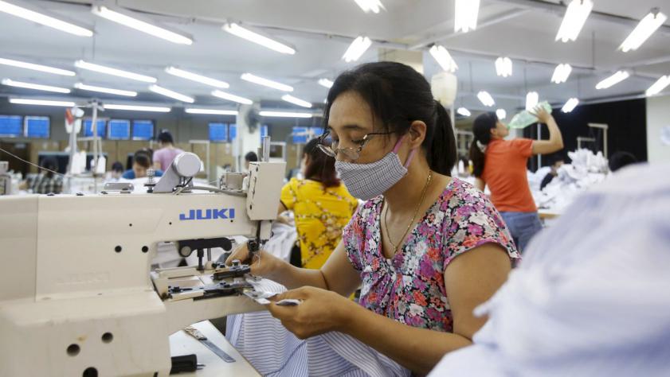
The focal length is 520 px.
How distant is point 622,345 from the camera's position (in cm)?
37

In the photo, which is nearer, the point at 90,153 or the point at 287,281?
the point at 287,281

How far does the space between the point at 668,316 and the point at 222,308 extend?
1.06m

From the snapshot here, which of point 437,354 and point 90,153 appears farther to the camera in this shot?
point 90,153

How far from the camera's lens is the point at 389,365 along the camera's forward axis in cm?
112

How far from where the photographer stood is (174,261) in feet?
9.99

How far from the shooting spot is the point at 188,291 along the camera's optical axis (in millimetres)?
1262

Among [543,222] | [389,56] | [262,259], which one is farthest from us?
[389,56]

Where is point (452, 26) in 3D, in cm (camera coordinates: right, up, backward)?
(137, 189, -603)

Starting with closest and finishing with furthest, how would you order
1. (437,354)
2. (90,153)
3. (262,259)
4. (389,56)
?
(437,354), (262,259), (389,56), (90,153)

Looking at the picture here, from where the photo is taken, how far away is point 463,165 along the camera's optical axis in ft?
24.4

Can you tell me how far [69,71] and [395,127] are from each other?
22.4 ft

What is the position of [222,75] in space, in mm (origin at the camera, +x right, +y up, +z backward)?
(-2292, 2301, -10547)

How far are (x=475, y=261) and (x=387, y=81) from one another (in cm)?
48

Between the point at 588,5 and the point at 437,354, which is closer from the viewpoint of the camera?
the point at 437,354

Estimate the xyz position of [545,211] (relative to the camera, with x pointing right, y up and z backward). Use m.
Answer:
(2.00, -0.22, -4.91)

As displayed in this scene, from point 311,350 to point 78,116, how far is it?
4.35 meters

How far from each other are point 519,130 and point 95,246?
13.7 m

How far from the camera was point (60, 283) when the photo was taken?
115 cm

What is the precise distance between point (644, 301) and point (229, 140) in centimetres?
1519

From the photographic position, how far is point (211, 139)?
15.1 meters

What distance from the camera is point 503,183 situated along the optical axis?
12.3ft

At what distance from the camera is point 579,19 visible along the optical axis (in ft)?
12.6
